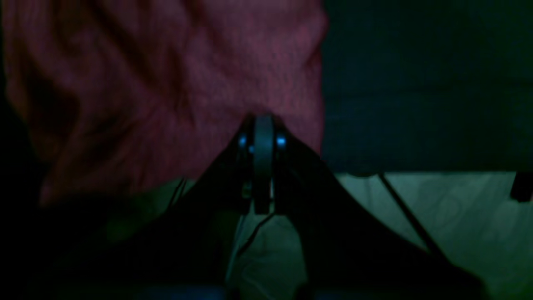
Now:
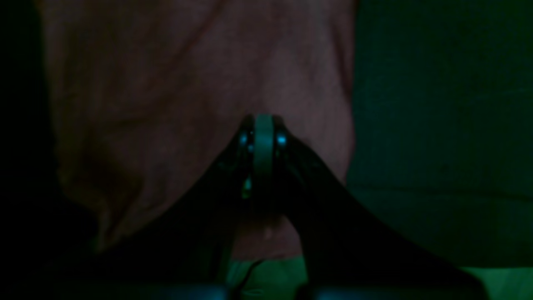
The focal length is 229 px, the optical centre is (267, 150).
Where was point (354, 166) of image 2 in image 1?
[347, 77]
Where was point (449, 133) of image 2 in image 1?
[454, 20]
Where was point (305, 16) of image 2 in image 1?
out of view
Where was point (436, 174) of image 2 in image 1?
[441, 73]
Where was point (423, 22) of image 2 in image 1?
out of view
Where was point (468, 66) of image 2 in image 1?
out of view
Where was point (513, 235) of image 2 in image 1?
[529, 132]
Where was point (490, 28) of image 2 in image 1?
out of view
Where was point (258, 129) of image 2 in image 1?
on the gripper
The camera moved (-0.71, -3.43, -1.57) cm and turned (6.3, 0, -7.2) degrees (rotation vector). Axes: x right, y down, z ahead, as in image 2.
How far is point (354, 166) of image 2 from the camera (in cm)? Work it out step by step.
In image 1: (347, 77)
Lens distortion: small
Corrected for the turn = (347, 77) rotated by (-6.3, 0, 7.2) degrees = (352, 114)
Disparity in y = 114 - 166 = -52 px
Pixels from centre = 114 - 150 = -36 px
Depth = (focal length * move down - pixels from centre * move ahead) / disparity = (229 * (-3.43) - (-36) * (-1.57)) / (-52) = (-785.47 - 56.52) / (-52) = -841.99 / (-52) = 16.2 cm
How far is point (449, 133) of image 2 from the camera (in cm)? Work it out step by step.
In image 1: (454, 20)
Lens distortion: small
Corrected for the turn = (454, 20) rotated by (-6.3, 0, 7.2) degrees = (458, 74)
Disparity in y = 74 - 133 = -59 px
Pixels from centre = 74 - 150 = -76 px
Depth = (focal length * move down - pixels from centre * move ahead) / disparity = (229 * (-3.43) - (-76) * (-1.57)) / (-59) = (-785.47 - 119.32) / (-59) = -904.79 / (-59) = 15.3 cm
